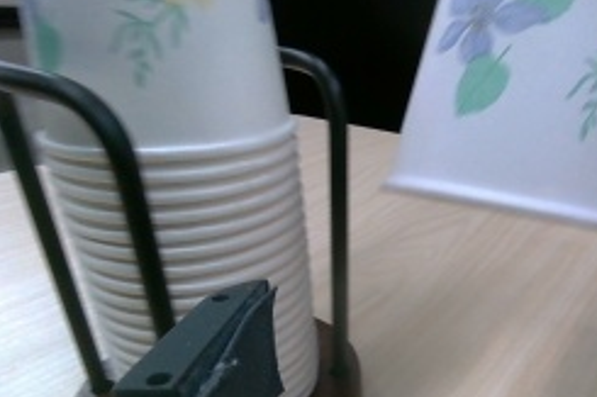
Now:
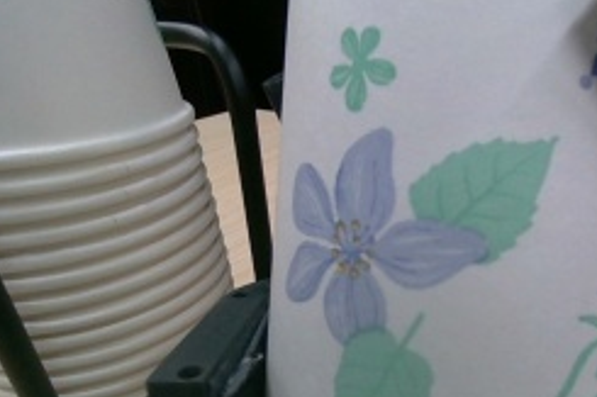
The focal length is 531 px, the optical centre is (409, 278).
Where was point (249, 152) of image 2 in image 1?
[339, 158]
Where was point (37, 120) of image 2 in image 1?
[195, 125]
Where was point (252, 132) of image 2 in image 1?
[342, 144]
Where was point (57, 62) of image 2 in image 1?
[213, 81]
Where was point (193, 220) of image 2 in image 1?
[290, 211]
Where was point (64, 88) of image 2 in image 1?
[215, 101]
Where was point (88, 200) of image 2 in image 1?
[222, 189]
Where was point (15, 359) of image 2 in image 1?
[161, 309]
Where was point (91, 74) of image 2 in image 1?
[234, 91]
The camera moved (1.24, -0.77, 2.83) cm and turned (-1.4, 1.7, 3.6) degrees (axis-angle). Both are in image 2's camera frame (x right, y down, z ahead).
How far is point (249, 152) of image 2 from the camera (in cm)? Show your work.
Same point in image 1: (339, 158)
Lens distortion: small
With the camera's turn undone = (339, 158) rotated by (1.4, -1.7, -3.6) degrees = (315, 149)
Shift in x = 315 − 249 = 66 px
Pixels from centre = 315 − 409 = -94 px
Depth = (focal length × move right − pixels from centre × move ahead) ÷ shift = (531 × 1.24 − (-94) × 2.83) ÷ 66 = (658.44 − (-266.02)) ÷ 66 = 924.46 ÷ 66 = 14.0 cm
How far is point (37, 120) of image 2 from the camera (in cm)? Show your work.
Same point in image 1: (195, 125)
Lens distortion: small
With the camera's turn undone = (195, 125) rotated by (1.4, -1.7, -3.6) degrees = (165, 123)
Shift in x = 165 − 37 = 128 px
Pixels from centre = 165 − 409 = -244 px
Depth = (focal length × move right − pixels from centre × move ahead) ÷ shift = (531 × 1.24 − (-244) × 2.83) ÷ 128 = (658.44 − (-690.52)) ÷ 128 = 1348.96 ÷ 128 = 10.5 cm
